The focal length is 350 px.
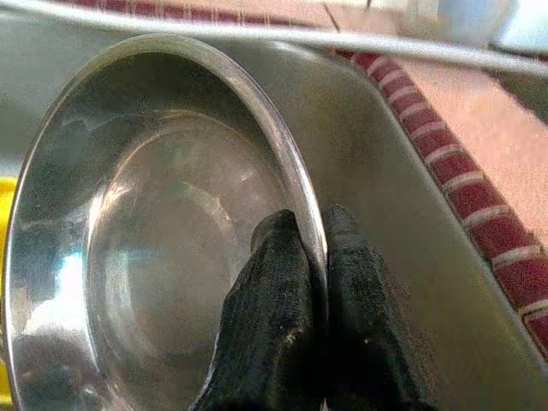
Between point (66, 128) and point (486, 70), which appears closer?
point (66, 128)

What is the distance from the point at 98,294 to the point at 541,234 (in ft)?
0.673

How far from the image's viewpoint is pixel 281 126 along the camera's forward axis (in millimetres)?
80

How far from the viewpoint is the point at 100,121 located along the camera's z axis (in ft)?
0.507

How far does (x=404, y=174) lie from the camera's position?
0.182 metres

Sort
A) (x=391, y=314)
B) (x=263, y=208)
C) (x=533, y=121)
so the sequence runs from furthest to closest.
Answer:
(x=533, y=121)
(x=263, y=208)
(x=391, y=314)

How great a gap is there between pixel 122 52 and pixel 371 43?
0.616ft

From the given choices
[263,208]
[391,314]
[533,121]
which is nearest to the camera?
[391,314]

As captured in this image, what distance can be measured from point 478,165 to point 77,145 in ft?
0.635

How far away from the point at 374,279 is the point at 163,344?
119 millimetres

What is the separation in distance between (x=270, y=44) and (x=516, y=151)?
17.7 cm

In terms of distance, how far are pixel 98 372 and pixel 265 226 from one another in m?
0.141

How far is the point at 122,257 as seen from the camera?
0.169m

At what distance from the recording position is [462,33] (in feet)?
0.816

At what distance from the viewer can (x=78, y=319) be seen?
0.173m

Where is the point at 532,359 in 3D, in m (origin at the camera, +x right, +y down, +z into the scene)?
(0.081, 0.051, 0.108)

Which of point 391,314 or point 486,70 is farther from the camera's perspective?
point 486,70

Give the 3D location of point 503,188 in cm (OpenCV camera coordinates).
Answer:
(10.4, -0.5, 15.6)

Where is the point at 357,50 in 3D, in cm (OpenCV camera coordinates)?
(5.9, -10.9, 24.9)

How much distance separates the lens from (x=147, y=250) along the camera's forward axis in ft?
0.520

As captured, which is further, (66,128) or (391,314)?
(66,128)

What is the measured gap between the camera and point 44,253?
0.570ft

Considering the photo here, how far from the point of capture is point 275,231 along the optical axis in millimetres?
75
